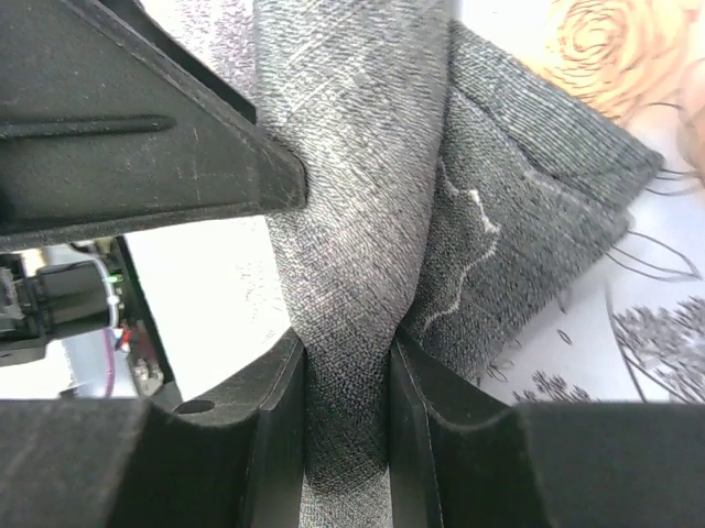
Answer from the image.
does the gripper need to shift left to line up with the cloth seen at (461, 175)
no

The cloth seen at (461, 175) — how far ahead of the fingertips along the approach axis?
0.7 inches

